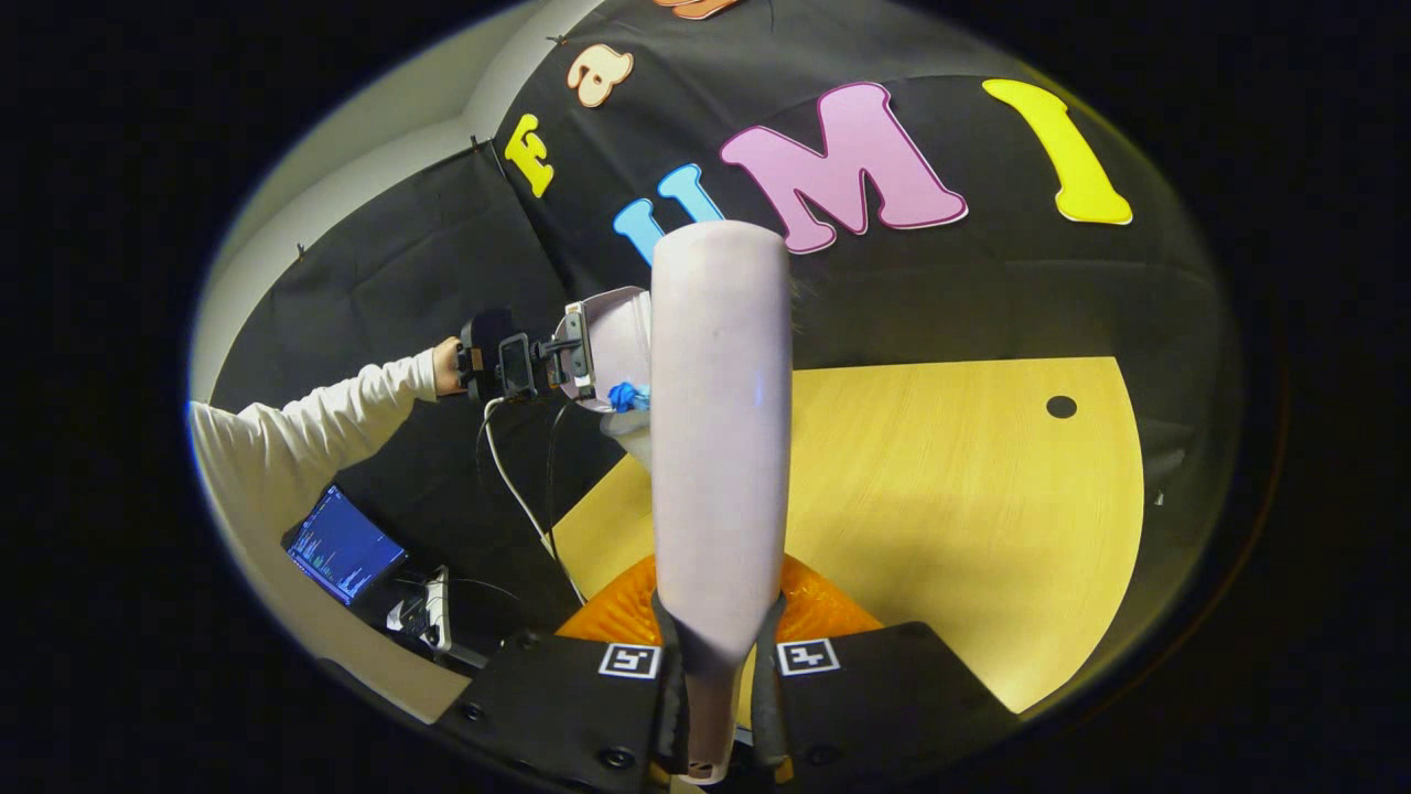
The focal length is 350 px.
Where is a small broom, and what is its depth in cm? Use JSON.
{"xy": [719, 430], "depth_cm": 8.3}
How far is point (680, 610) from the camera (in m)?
0.087
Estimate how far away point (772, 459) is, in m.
0.086
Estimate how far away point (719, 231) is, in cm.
8.1
